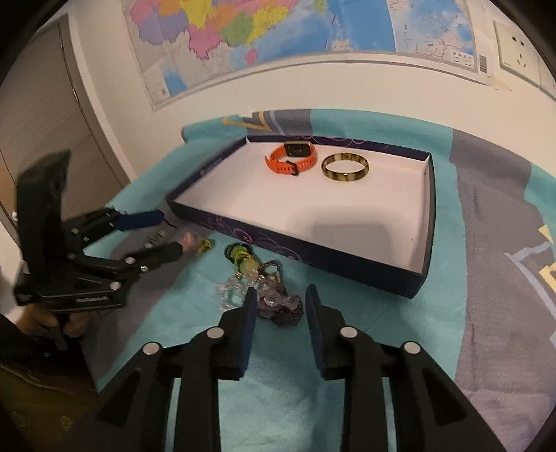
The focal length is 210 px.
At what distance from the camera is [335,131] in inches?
13.22

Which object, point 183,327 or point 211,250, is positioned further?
point 211,250

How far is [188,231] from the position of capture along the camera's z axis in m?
0.244

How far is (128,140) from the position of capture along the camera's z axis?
2.899 ft

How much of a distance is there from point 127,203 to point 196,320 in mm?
359

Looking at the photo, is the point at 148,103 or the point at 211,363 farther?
the point at 148,103

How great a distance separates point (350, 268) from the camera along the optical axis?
144 millimetres

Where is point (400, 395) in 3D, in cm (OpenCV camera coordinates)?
(4.2, 5.4, 5.0)

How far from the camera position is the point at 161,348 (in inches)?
2.50

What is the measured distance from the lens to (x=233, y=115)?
1.443 feet

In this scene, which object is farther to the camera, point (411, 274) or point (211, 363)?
point (411, 274)

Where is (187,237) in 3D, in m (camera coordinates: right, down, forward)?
(-0.105, -0.003, 0.228)

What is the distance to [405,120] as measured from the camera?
25.7cm

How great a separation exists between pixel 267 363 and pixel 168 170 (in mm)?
447

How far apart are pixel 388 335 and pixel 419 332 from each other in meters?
0.024

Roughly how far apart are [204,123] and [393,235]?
54.7 centimetres

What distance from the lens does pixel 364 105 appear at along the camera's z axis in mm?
288
